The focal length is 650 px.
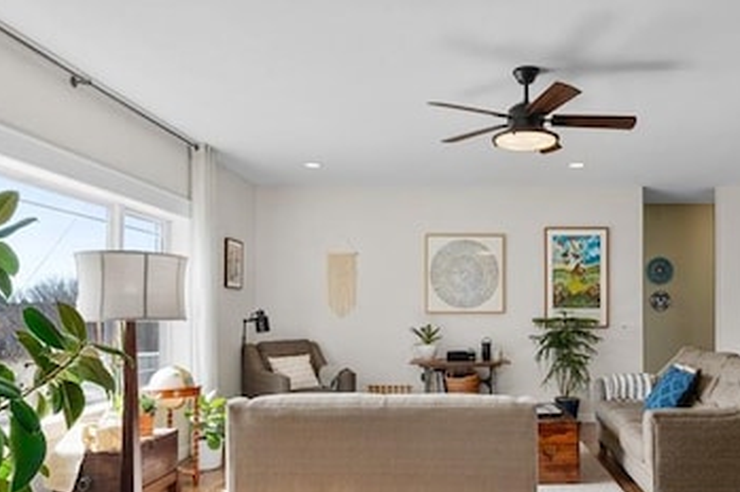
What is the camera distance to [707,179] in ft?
19.8

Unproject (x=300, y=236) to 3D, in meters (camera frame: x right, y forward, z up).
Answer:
(-0.69, 6.99, 0.07)

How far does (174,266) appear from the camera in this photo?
2960 millimetres

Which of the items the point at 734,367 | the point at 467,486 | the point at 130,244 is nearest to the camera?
the point at 467,486

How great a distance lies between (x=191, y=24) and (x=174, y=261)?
3.63ft

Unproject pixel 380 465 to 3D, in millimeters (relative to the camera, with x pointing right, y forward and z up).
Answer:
(45, 2368, -823)

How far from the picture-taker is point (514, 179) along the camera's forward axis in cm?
632

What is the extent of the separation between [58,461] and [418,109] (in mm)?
2866

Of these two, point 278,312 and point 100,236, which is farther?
point 278,312

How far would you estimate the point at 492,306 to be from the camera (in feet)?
21.7

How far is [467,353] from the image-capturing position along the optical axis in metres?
6.43

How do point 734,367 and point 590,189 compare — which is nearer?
point 734,367

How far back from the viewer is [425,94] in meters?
4.01

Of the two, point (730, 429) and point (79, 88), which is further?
point (79, 88)

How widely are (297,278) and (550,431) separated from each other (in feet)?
11.5

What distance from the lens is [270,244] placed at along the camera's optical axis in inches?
276

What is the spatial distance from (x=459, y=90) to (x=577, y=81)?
0.69m

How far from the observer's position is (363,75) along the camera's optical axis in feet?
12.4

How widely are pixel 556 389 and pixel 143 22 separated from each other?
5.02 meters

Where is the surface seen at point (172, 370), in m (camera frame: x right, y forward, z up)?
(-1.21, 4.23, -0.80)

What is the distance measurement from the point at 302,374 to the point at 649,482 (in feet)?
11.8

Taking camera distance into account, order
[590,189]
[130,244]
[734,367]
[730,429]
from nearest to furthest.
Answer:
[730,429], [734,367], [130,244], [590,189]

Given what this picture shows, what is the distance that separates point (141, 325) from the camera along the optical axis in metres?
5.04
